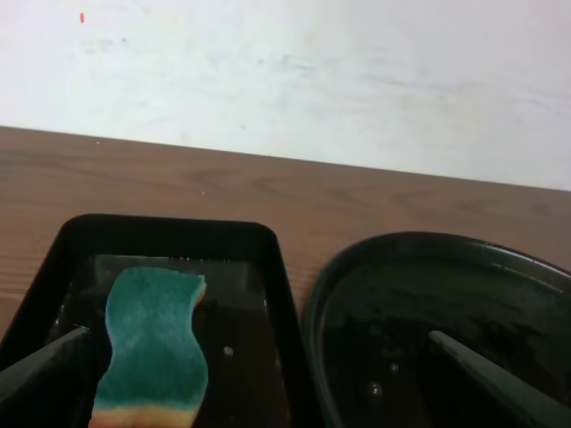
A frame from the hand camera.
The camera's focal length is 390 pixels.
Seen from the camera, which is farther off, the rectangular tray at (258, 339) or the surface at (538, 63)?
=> surface at (538, 63)
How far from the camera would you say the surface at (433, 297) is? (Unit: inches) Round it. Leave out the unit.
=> 15
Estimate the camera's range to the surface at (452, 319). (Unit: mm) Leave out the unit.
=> 364
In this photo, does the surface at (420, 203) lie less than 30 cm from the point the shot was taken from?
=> No
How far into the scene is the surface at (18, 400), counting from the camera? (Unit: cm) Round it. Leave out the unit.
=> 6
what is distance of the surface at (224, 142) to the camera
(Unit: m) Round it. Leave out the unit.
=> 0.60
